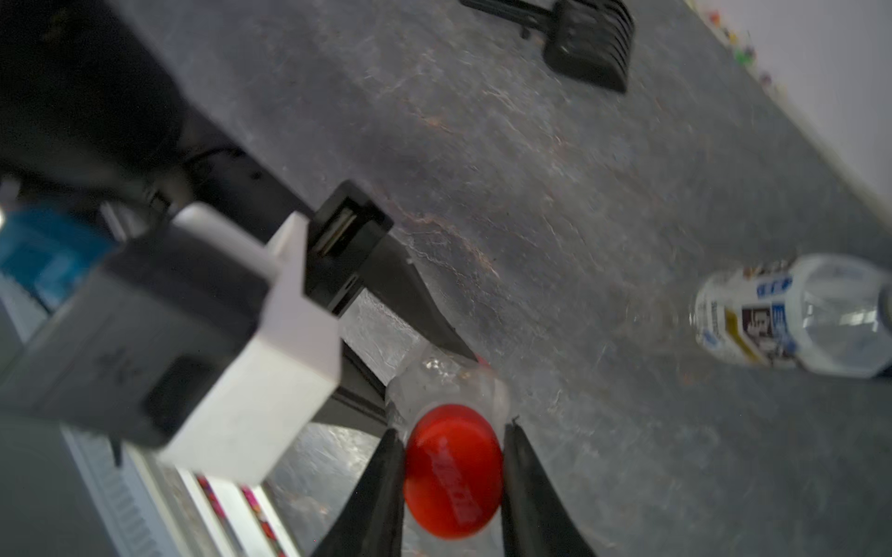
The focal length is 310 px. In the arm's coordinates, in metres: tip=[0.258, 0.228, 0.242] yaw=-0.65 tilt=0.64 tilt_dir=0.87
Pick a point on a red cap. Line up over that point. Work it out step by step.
Red cap: at (453, 453)
Going straight down, the gripper lands at: (450, 449)
Offset right in the image ≈ 0.000 m
Offset up in the image ≈ 0.001 m
Image right, in the arm's axes = (cos(yaw), sin(yaw)) = (cos(-0.65), sin(-0.65)) = (0.796, -0.605)
Image up, in the arm's axes = (-sin(yaw), cos(yaw)) = (0.605, 0.796)
Move = offset right × image right + offset up × image up = 0.000 × (0.796, -0.605) + 0.001 × (0.605, 0.796) = (0.001, 0.001) m
Goal = tip + move = (0.258, 0.228) + (0.001, 0.001) = (0.259, 0.229) m
Distance to move = √(0.001² + 0.001²) = 0.001 m
Lined up before moving (within 0.02 m)? 0.001 < 0.02, so yes
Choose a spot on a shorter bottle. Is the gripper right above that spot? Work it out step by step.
Shorter bottle: at (800, 312)
Going straight down, the gripper lands at: (450, 449)
Offset right in the image ≈ 0.192 m
Offset up in the image ≈ 0.044 m
Image right, in the arm's axes = (cos(yaw), sin(yaw)) = (cos(-0.65), sin(-0.65)) = (0.796, -0.605)
Image up, in the arm's axes = (-sin(yaw), cos(yaw)) = (0.605, 0.796)
Move = offset right × image right + offset up × image up = 0.192 × (0.796, -0.605) + 0.044 × (0.605, 0.796) = (0.179, -0.081) m
Goal = tip + move = (0.258, 0.228) + (0.179, -0.081) = (0.437, 0.147) m
Distance to move = √(0.179² + (-0.081)²) = 0.196 m
Lined up (within 0.02 m)? 0.196 ≥ 0.02, so no
